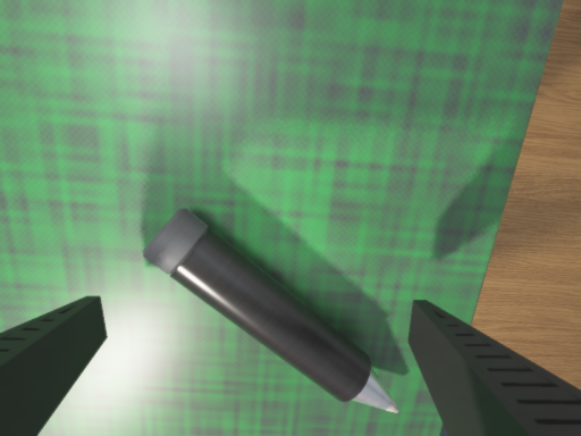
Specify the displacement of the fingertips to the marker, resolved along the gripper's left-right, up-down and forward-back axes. Right 0.002m / up 0.002m / forward 0.001m
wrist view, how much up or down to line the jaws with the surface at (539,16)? Up 0.082m
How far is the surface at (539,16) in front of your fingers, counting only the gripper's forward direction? About 0.020m
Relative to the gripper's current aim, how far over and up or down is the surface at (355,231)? Right 0.031m / up 0.020m
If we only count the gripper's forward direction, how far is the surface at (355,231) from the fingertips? About 0.019m
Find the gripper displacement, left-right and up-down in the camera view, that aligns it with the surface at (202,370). Left 0.023m / down 0.034m
